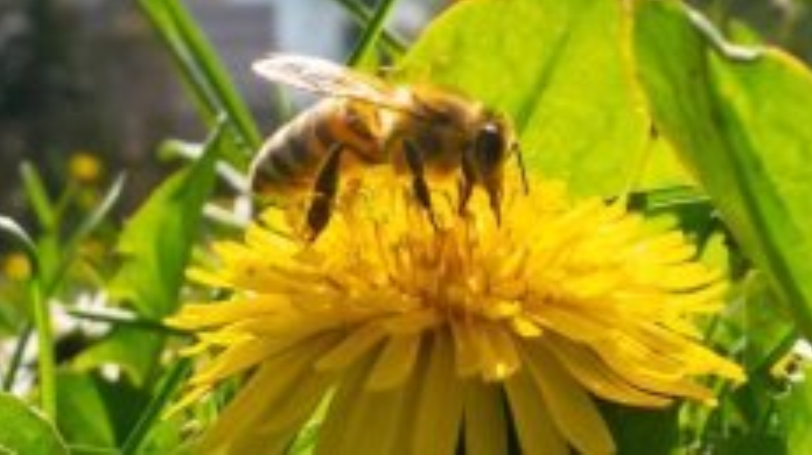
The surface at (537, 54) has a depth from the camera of 7.1 inches.
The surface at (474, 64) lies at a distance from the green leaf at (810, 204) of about 1.4 inches.
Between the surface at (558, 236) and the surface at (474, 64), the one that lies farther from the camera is the surface at (474, 64).
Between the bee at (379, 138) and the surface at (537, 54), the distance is 0.6 inches.
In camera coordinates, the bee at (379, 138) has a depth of 6.6 inches.
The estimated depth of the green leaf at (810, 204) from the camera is 5.9 inches.
